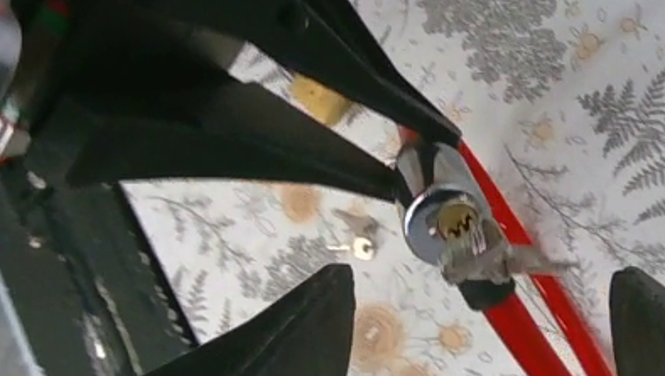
Distance, the surface at 630,363 to the surface at 422,349 in inches?
Answer:
12.7 inches
What's the length of the vector from the surface at 107,123 to the surface at 574,107 in inches?
Answer:
12.0 inches
distance from camera to the surface at 574,107 in inches?
Answer:
16.3 inches
Tell me which of the surface at 468,48 and the surface at 107,123 is more distant from the lens.
Answer:
the surface at 468,48
is the surface at 540,214 behind the surface at 630,363 depth-wise
Answer:
yep
the camera and the surface at 603,290 more than 40 inches apart?
Answer:
nope
